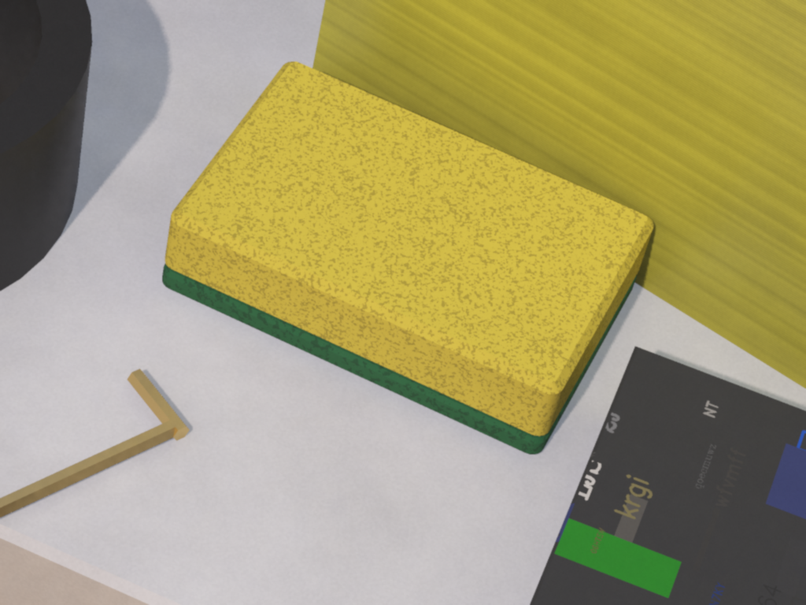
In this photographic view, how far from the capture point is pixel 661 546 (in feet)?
1.886

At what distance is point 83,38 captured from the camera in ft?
2.024

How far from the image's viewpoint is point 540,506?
0.610 m

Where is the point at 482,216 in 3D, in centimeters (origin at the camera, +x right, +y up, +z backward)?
(1.9, 2.0, -63.2)

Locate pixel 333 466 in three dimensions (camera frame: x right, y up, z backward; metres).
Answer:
(-0.016, -0.037, -0.608)

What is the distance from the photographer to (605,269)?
62.7cm

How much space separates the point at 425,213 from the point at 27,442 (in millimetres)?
108

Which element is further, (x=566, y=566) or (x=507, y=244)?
(x=507, y=244)

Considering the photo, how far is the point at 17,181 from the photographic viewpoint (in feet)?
1.973

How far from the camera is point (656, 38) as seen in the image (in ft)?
2.004

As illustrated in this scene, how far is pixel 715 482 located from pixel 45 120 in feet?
0.554

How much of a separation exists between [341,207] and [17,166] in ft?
0.255

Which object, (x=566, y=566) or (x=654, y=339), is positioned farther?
(x=654, y=339)

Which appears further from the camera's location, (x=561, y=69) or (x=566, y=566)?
(x=561, y=69)

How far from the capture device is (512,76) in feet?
2.116

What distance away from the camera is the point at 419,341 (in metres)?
0.608

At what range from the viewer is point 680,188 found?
0.633m

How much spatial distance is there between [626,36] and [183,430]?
0.444 feet

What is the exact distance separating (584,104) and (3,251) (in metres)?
0.141

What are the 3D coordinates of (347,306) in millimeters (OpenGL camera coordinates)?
(-13, -1, -611)

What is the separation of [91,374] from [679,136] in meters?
0.147
